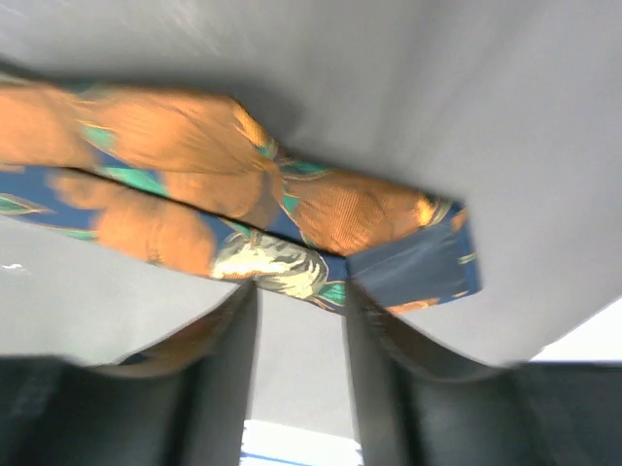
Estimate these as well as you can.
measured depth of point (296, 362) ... 24 centimetres
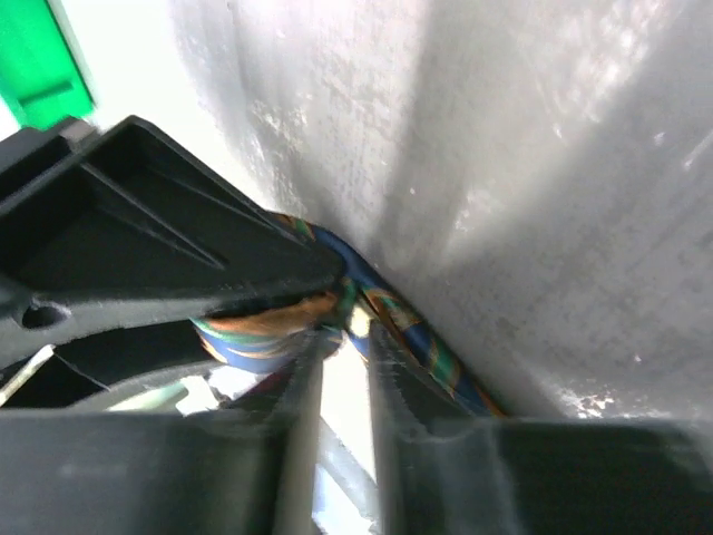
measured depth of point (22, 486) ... 3 centimetres
